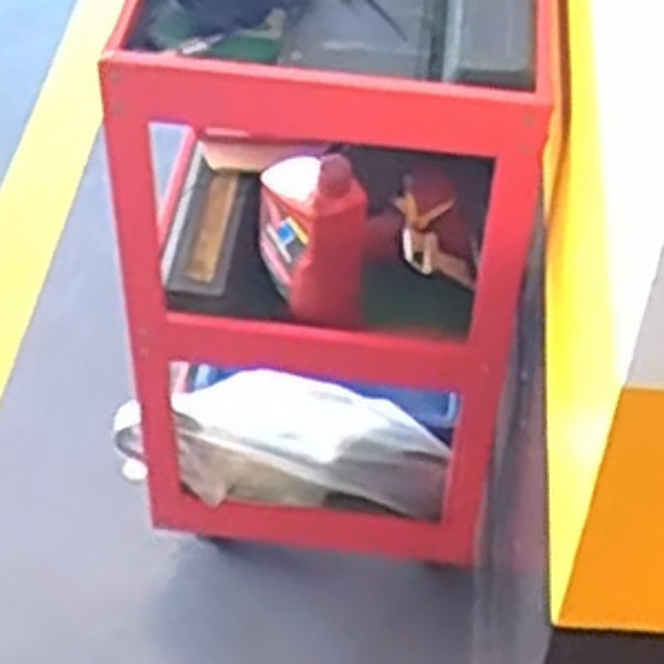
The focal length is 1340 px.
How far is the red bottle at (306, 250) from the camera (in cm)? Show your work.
Endpoints: (320, 155), (313, 324)
Real size ≈ 15.2 cm
Size in the image = √((320 - 313)² + (324 - 155)²) = 169 px
Depth = focal length × real size / size in the image = 1340 × 15.2 / 169 = 120.5 cm
